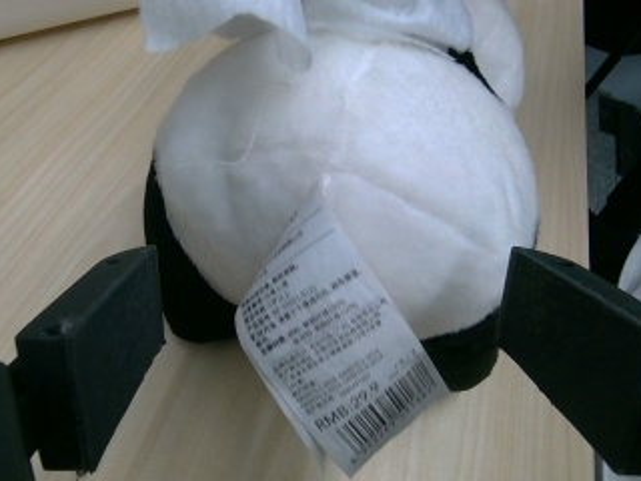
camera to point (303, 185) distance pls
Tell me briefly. 4.6 inches, roughly.
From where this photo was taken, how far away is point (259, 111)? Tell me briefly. Roughly 4.8 inches.
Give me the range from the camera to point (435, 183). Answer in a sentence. I'd estimate 4.6 inches.
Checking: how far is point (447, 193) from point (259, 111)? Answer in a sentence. I'd say 2.2 inches.
